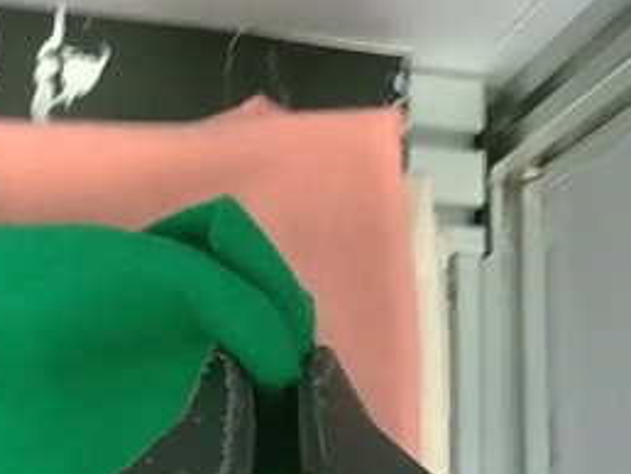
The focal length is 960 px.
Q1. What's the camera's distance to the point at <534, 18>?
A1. about 0.323 meters

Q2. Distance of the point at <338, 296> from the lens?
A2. about 0.275 meters

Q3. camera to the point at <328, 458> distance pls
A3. about 0.098 meters

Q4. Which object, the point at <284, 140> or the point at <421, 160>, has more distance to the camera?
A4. the point at <421, 160>

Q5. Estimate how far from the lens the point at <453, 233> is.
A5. about 0.358 meters

